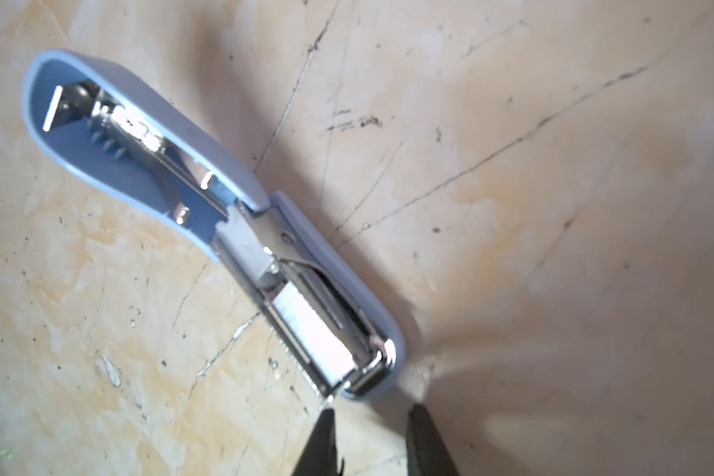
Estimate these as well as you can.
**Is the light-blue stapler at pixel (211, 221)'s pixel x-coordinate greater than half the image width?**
no

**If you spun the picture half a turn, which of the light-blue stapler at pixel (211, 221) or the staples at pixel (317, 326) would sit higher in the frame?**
the staples

